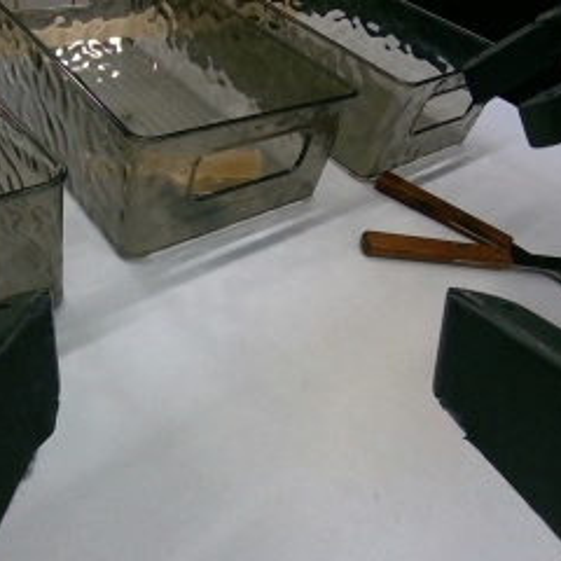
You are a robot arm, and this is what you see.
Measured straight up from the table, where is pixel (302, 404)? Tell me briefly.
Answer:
It's 0.0 centimeters up.
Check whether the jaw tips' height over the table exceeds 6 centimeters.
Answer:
Yep
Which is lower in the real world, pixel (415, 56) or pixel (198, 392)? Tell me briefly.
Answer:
It's pixel (198, 392).
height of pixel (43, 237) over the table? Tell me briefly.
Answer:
It's 5.0 centimeters up.
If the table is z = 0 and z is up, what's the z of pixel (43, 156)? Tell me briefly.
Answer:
Its height is 7.3 centimeters.
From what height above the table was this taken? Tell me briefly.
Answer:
It's 19.6 centimeters up.
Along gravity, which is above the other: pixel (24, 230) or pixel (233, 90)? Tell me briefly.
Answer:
It's pixel (24, 230).
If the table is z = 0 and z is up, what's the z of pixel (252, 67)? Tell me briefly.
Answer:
It's 5.0 centimeters up.
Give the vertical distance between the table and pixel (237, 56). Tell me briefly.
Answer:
It's 5.0 centimeters up.
